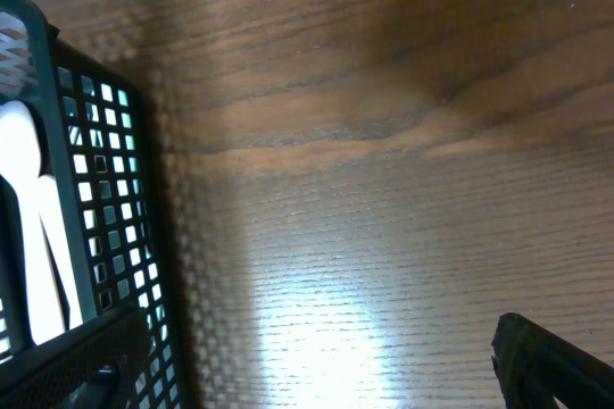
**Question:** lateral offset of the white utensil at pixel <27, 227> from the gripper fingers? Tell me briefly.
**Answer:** Best guess: 186 millimetres to the left.

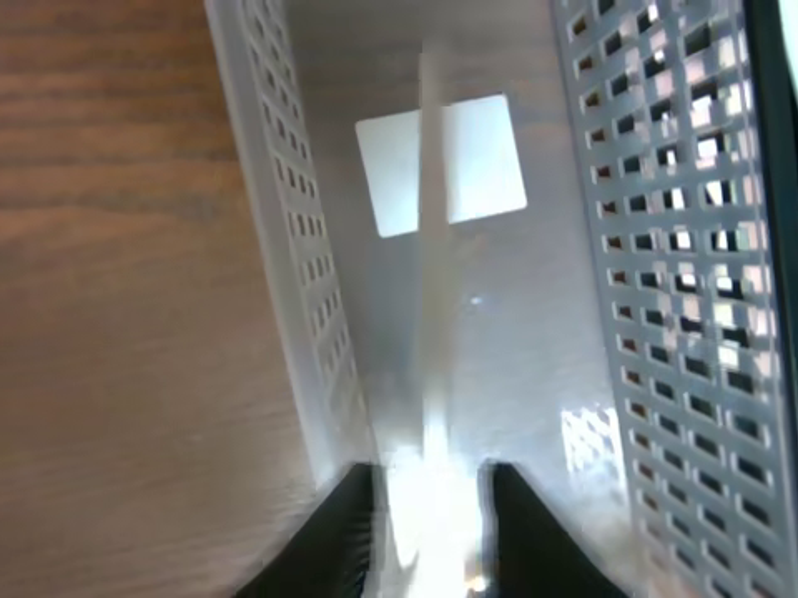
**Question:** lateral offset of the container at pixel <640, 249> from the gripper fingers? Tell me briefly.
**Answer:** Best guess: 77 millimetres to the right.

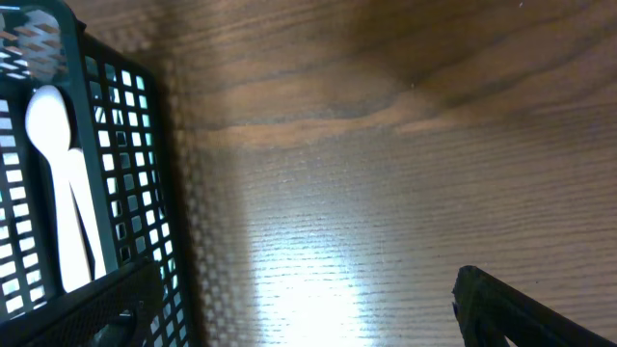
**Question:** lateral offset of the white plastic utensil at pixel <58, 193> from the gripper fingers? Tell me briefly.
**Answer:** Best guess: 187 millimetres to the left.

